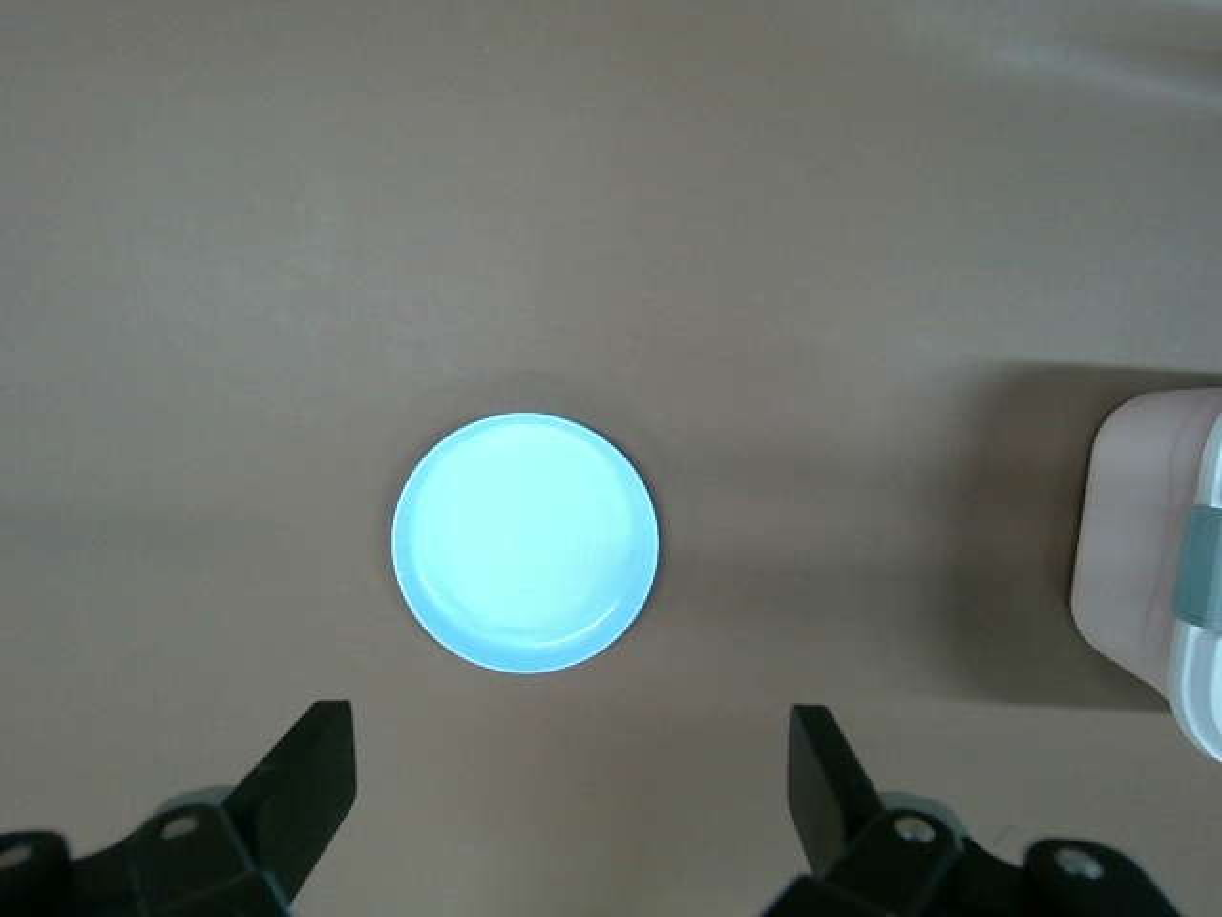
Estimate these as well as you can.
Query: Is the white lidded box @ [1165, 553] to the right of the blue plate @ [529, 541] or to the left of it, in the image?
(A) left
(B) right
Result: (B)
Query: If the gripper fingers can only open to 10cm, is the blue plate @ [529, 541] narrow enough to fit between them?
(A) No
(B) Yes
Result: (A)
